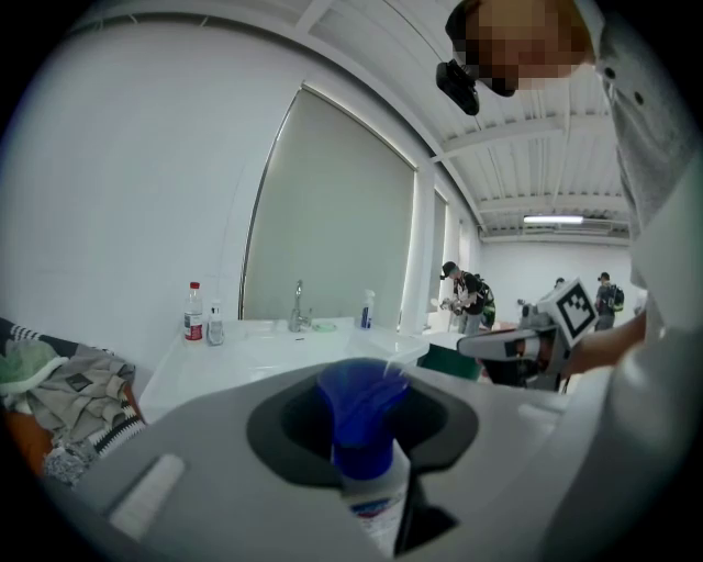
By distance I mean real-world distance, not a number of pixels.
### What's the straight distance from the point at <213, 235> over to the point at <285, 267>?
44.4 centimeters

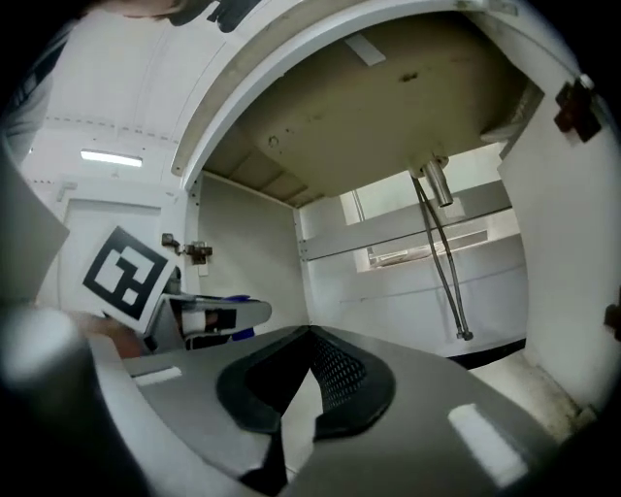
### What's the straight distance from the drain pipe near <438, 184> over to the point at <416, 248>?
38.0 centimeters

